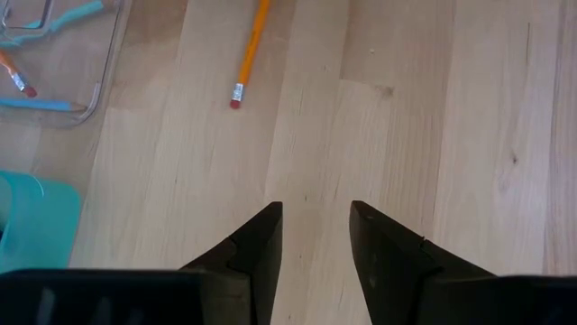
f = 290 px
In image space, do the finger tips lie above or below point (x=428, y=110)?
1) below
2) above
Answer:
1
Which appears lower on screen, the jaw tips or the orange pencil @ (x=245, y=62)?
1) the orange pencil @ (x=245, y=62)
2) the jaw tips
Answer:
2
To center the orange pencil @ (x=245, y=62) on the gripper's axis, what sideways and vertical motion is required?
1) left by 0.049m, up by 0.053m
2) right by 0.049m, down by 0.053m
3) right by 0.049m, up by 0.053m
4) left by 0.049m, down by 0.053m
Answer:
1
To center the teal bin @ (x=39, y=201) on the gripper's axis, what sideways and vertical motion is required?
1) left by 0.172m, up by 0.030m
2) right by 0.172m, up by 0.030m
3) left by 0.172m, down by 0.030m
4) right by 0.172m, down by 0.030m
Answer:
3
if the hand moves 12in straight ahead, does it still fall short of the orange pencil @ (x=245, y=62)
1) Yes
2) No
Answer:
2
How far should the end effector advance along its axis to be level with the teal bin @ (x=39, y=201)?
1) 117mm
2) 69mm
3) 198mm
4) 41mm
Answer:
2
